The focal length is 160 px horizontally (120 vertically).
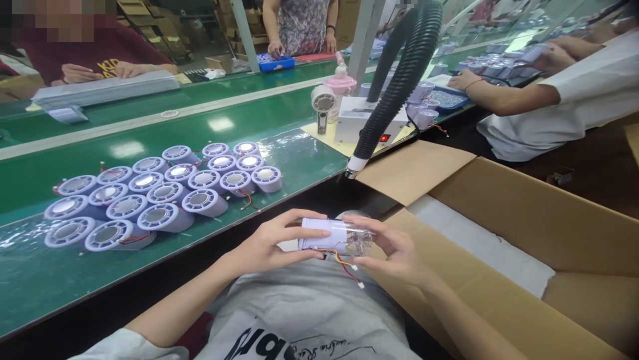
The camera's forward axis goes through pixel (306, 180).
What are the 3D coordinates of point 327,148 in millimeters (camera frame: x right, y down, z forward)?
(59, -117, 435)

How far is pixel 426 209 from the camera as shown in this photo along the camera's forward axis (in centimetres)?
63.6

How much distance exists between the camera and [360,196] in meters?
1.18

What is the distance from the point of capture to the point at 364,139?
0.736 feet

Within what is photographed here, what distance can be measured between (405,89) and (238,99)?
0.73 m

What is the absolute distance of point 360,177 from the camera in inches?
16.65

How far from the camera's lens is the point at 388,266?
0.19 m

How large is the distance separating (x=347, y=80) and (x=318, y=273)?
26.75 inches

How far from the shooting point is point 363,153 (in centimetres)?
23.8

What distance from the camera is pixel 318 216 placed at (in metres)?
0.21

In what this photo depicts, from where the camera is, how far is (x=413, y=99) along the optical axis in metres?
0.48

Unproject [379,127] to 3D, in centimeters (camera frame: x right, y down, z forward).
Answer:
(9.5, -9.3, 20.4)

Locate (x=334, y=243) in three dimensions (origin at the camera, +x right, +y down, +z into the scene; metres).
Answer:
(0.034, 0.101, 0.189)

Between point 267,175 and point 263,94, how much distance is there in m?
0.64

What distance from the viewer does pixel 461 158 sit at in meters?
0.46
